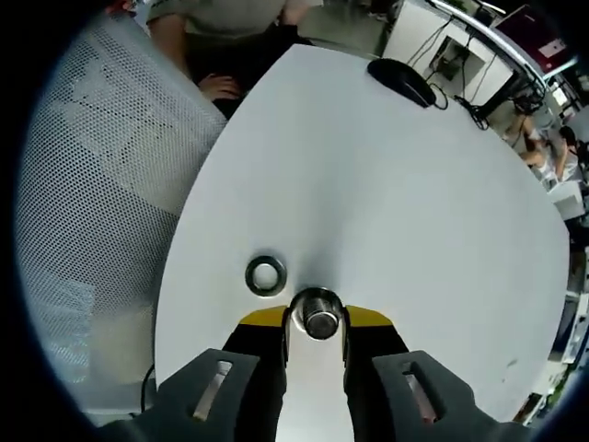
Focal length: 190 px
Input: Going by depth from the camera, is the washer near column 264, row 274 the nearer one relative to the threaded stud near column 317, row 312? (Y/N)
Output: N.
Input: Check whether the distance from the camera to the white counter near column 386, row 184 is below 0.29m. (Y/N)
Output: Y.
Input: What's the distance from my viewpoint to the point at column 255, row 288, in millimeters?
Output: Looks like 156mm.
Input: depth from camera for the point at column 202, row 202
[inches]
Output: 6.8in.
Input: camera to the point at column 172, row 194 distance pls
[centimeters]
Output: About 18.2cm from the camera.
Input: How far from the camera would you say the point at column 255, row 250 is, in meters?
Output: 0.165m, roughly.
